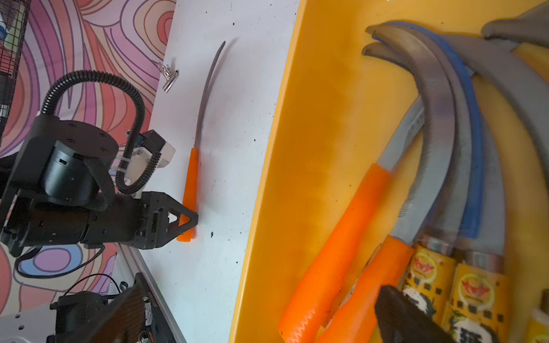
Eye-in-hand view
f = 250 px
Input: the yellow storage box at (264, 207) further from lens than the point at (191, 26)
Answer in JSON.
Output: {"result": false}
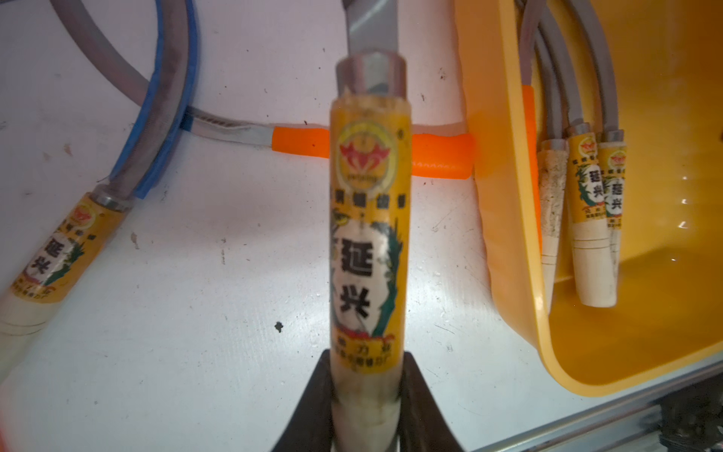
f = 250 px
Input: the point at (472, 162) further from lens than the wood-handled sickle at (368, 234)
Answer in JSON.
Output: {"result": true}
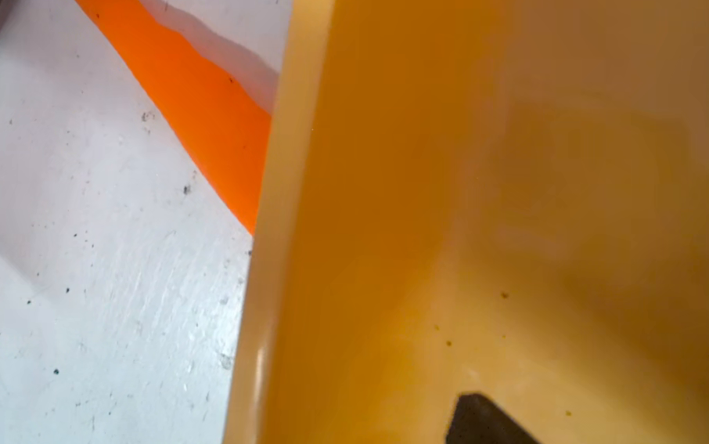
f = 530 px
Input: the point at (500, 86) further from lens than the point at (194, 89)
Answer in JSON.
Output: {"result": false}
